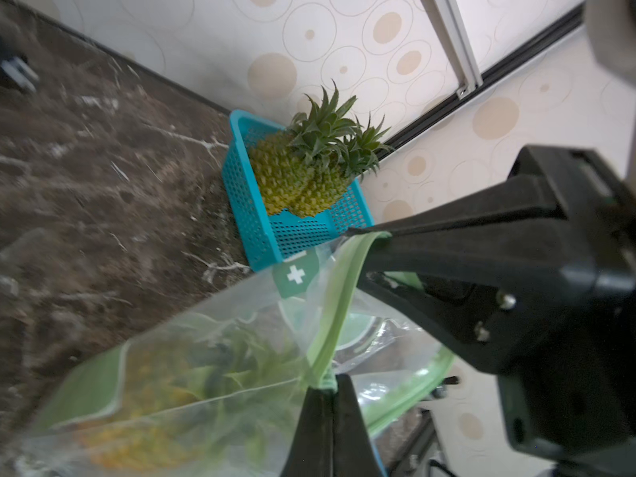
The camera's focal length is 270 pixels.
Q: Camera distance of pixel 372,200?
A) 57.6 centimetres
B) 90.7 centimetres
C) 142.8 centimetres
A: B
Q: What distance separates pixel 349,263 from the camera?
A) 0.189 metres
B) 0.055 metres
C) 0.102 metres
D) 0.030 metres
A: C
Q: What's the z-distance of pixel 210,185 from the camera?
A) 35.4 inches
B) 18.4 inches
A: B
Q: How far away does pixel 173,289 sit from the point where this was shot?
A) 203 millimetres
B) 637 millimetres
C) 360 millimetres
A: C
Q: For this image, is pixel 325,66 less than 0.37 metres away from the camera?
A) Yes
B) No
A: B
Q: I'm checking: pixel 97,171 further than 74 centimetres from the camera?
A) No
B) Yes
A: A
